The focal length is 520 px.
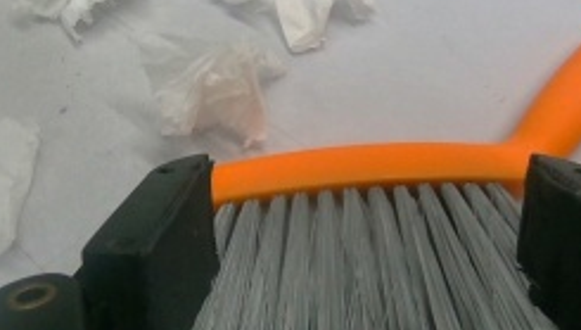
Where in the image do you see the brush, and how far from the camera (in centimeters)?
(390, 269), 15.1 centimeters

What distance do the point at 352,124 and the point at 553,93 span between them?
0.260 ft

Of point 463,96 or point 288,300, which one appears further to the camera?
point 463,96

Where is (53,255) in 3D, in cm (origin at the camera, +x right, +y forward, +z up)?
(-7.7, 17.2, -2.9)

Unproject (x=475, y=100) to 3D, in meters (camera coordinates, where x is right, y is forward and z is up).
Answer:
(0.076, 0.207, 0.026)

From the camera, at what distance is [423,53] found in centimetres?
22.2

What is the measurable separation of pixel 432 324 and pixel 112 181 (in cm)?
11.9

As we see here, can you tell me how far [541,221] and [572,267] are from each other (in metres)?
0.010

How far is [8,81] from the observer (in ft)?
0.707

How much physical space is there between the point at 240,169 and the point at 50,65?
0.352ft

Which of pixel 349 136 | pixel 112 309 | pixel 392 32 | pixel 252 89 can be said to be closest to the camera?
pixel 112 309

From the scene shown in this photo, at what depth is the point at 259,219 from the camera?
0.164m

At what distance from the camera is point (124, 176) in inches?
7.44

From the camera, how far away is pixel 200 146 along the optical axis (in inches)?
7.71

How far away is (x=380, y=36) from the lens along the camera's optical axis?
0.748ft

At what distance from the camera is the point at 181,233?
0.081 meters

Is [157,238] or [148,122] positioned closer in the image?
[157,238]

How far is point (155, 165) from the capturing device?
191 mm
